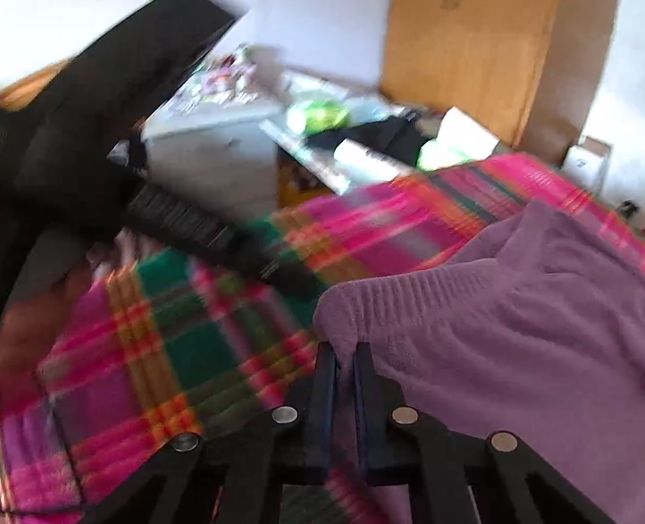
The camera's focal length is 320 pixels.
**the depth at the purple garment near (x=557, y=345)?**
Around 15.6 centimetres.

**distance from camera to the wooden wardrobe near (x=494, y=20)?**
The wooden wardrobe near (x=494, y=20) sits about 70.7 centimetres away.

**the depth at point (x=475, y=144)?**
About 53.2 centimetres from the camera.

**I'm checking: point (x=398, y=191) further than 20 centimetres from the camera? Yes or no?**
yes

